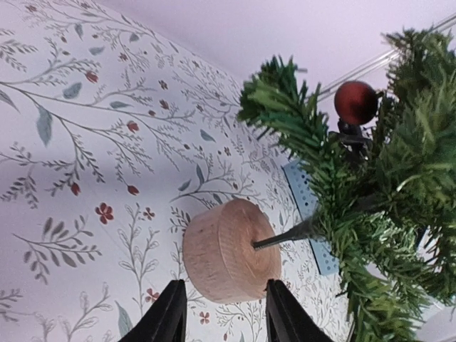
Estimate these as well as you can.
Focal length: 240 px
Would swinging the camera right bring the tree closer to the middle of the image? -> Yes
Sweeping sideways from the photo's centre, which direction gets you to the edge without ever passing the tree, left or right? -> Left
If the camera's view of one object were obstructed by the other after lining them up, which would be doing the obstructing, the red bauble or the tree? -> The tree
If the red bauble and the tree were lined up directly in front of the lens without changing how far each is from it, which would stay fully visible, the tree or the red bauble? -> The tree
